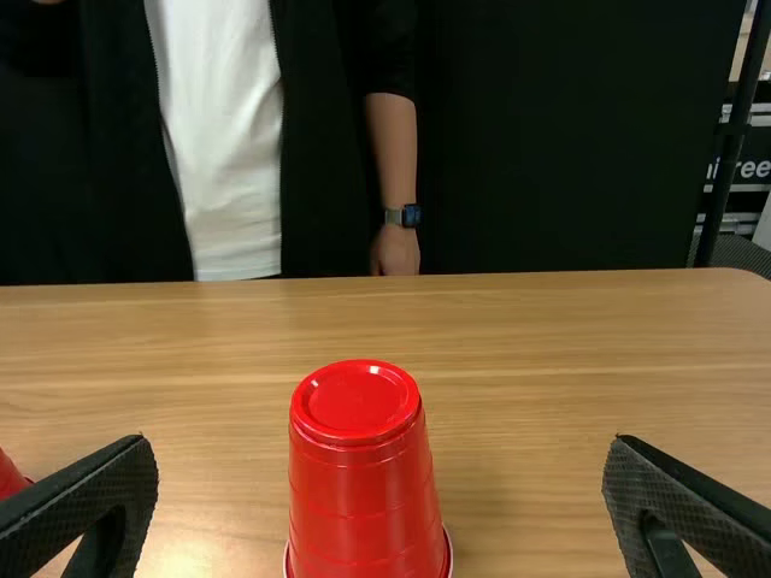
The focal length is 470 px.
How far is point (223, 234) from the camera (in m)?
0.663
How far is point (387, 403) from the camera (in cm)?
22.7
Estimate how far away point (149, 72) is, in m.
0.577
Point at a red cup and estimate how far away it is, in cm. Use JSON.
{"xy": [365, 518], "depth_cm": 21.3}
